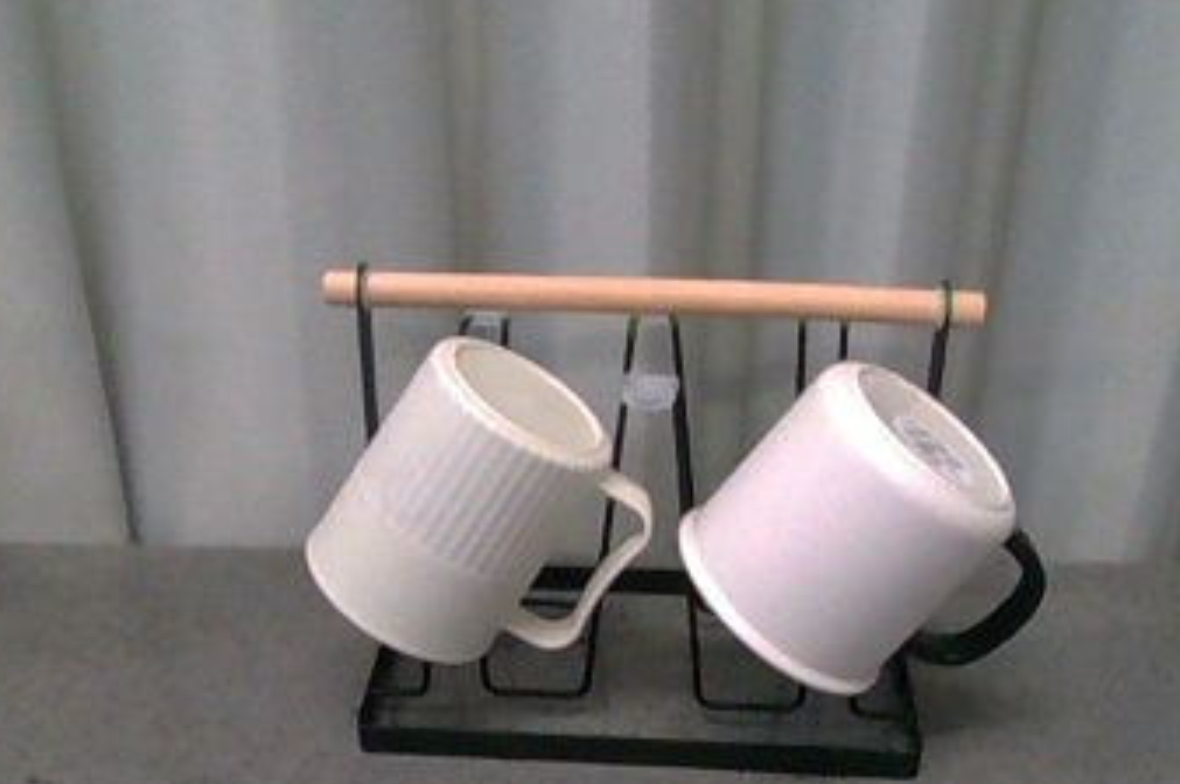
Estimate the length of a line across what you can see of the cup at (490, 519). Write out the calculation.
Physical size ~ 11.6 cm
Opposite edges: (404, 653), (573, 392)
Size in the image = sqrt((573 - 404)**2 + (653 - 392)**2) = 311 px
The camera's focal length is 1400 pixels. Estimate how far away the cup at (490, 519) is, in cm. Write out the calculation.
Distance from the camera = focal length * physical size / size in the image = 1400 * 11.6 / 311 = 52.2 cm
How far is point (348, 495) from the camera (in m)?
0.52
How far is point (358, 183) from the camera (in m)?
0.61
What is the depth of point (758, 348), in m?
0.60
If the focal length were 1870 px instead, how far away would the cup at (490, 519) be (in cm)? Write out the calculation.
Distance from the camera = focal length * physical size / size in the image = 1870 * 11.6 / 311 = 69.7 cm
